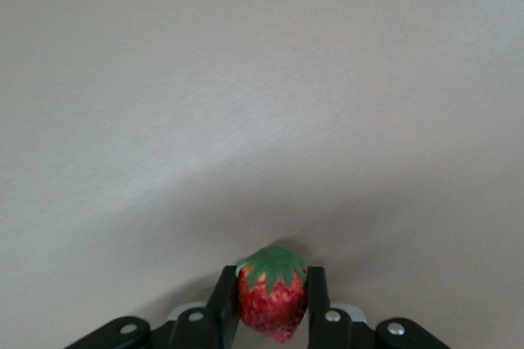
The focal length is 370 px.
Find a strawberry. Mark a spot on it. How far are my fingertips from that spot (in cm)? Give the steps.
Where the fingertips would meet: pixel (272, 288), depth ≈ 16.4 cm
Strawberry: pixel (272, 298), depth ≈ 13.1 cm
Ahead = object depth - fingertip depth = 13.1 - 16.4 = -3.3 cm
Right of the fingertips ≈ 0.2 cm
Down from the fingertips ≈ -0.9 cm
Straight-line distance = sqrt(ahead^2 + right^2 + down^2) = sqrt((-3.3)^2 + 0.2^2 + (-0.9)^2) = 3.4 cm
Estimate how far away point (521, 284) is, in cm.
18.0
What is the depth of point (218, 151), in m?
0.17
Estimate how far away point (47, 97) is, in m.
0.16
